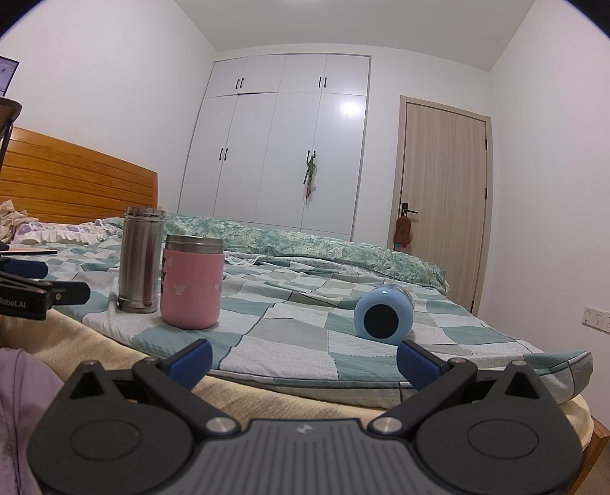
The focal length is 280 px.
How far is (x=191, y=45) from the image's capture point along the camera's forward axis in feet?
6.513

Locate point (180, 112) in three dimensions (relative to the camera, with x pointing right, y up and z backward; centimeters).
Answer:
(-124.2, 158.3, -224.6)

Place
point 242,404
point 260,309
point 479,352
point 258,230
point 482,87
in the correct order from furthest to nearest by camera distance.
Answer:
point 482,87, point 258,230, point 260,309, point 479,352, point 242,404

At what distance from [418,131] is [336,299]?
2230 millimetres

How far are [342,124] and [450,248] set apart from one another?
4.707 feet

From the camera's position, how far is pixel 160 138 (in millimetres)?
2094

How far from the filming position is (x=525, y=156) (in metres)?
1.512

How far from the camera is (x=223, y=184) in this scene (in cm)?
249.8

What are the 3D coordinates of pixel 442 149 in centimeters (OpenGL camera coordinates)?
(118.8, 110.7, -212.5)

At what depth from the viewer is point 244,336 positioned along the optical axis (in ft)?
1.051

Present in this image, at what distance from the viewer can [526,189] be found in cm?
154.5

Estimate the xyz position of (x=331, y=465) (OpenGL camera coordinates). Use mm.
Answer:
(5, -37, -46)

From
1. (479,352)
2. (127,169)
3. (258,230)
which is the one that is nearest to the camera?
(479,352)

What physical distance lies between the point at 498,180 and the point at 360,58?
5.789 ft

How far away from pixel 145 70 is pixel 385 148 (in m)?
2.189

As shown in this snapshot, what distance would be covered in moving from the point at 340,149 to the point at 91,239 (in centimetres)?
202.5

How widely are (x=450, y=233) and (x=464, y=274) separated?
36.8cm

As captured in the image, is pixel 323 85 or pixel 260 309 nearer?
pixel 260 309

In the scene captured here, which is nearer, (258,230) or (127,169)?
(258,230)

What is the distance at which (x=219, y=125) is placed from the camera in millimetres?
2471

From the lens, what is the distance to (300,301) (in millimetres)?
593

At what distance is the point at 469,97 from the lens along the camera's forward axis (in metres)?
2.014

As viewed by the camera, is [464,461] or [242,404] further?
[242,404]
